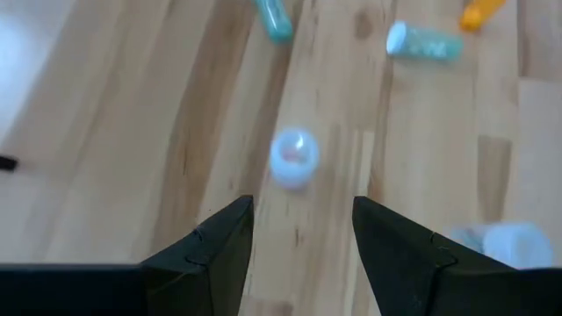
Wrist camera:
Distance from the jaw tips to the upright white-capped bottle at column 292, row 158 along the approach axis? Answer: 8 centimetres
